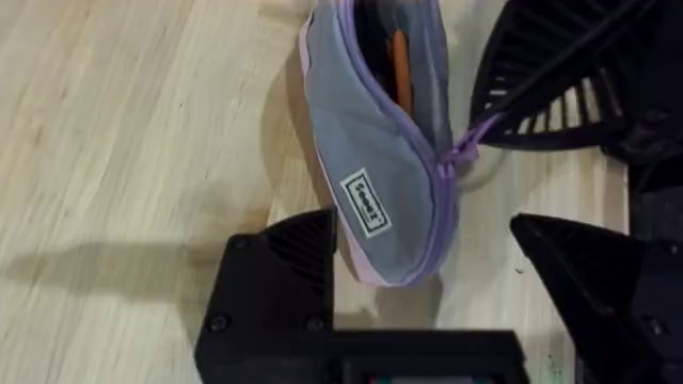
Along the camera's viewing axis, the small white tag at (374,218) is 9.9 inches out.
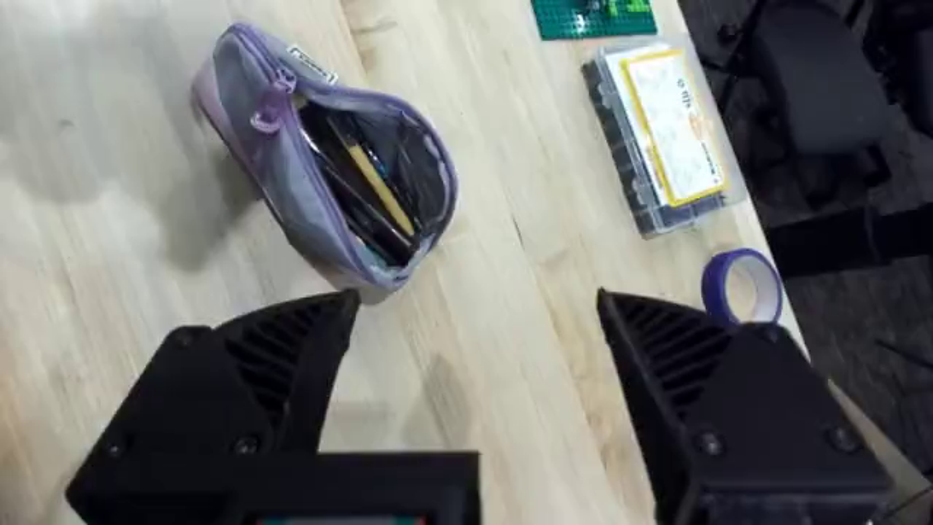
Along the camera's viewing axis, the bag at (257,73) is 13.4 inches out.
